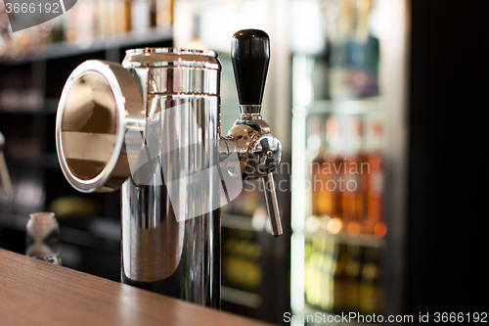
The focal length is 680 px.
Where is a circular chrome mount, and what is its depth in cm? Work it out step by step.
Location: (97, 124)
Edges: (88, 192), (105, 62)
Apparent size = sqrt((105 - 88)^2 + (192 - 62)^2) = 131 px
Real size ≈ 13.4 cm
Depth = focal length * real size / apparent size = 680 * 13.4 / 131 = 69.6 cm
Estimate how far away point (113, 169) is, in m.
0.678
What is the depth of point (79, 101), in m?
0.724
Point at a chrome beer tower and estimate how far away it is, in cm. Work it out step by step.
Location: (169, 155)
Edges: (161, 49), (181, 298)
Apparent size = sqrt((181 - 161)^2 + (298 - 49)^2) = 250 px
Real size ≈ 26.5 cm
Depth = focal length * real size / apparent size = 680 * 26.5 / 250 = 72.1 cm
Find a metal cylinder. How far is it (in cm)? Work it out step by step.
Location: (174, 177)
Edges: (174, 295), (176, 50)
Apparent size = sqrt((176 - 174)^2 + (295 - 50)^2) = 245 px
Real size ≈ 26.1 cm
Depth = focal length * real size / apparent size = 680 * 26.1 / 245 = 72.4 cm
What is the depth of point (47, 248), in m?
1.003
